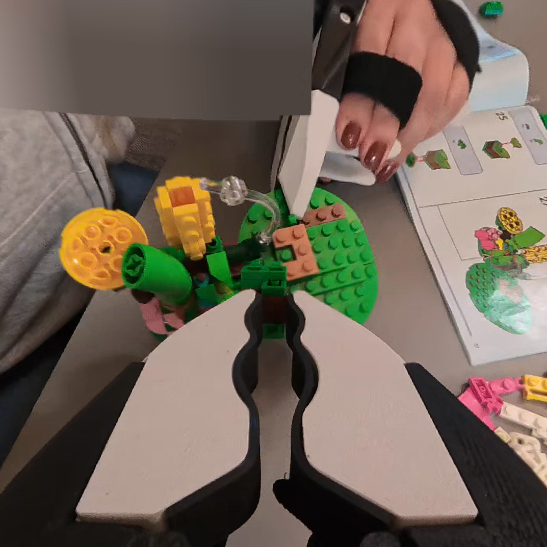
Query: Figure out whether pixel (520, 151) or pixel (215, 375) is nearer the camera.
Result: pixel (215, 375)
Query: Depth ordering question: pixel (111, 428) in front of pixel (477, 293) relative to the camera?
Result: yes
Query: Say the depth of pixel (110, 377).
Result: 8.8 inches
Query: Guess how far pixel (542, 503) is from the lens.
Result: 2.4 inches
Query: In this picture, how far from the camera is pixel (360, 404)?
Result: 3.2 inches
